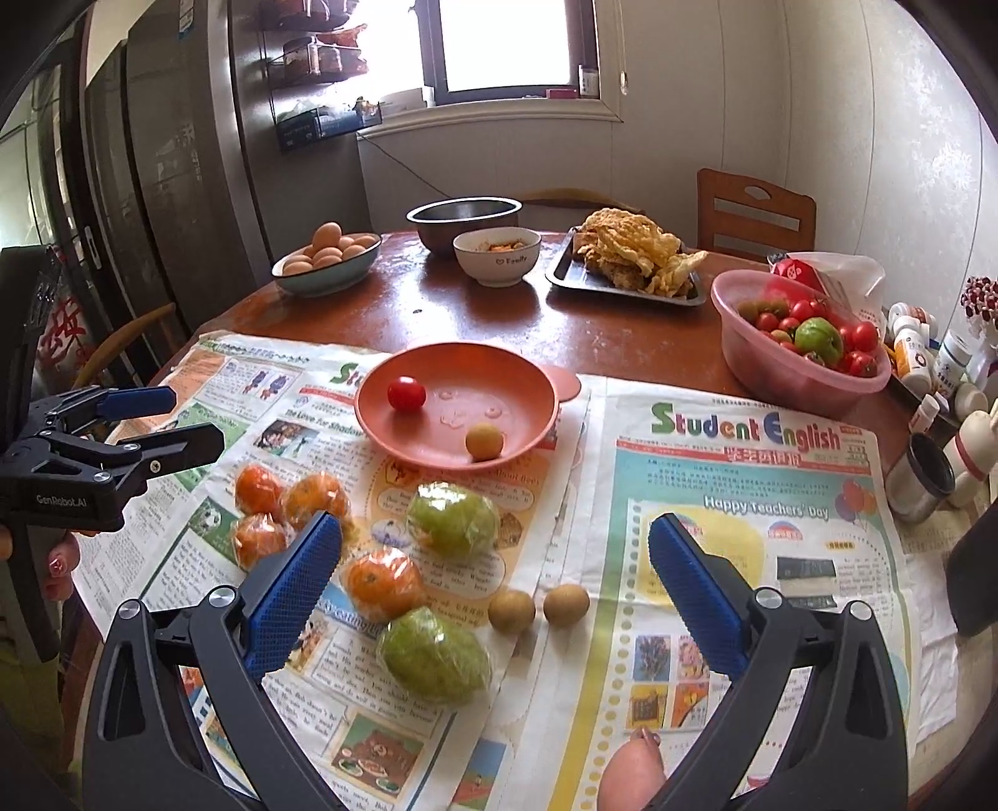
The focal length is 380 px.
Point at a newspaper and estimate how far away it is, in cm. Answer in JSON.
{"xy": [279, 401], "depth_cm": 33.2}
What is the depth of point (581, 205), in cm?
111.4
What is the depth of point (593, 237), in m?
0.54
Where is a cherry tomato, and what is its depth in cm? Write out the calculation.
Position in the image: (406, 395)
Edges: (387, 393), (425, 393)
Size in pixels = 425 − 387 = 38 px
Physical size ≈ 3.0 cm
Depth = focal length × physical size / size in pixels = 380 × 3.0 / 38 = 30.0 cm
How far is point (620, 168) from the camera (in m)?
1.03
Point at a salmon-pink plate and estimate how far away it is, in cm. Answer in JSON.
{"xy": [473, 384], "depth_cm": 32.2}
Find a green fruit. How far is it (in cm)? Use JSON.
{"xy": [435, 657], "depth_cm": 13.6}
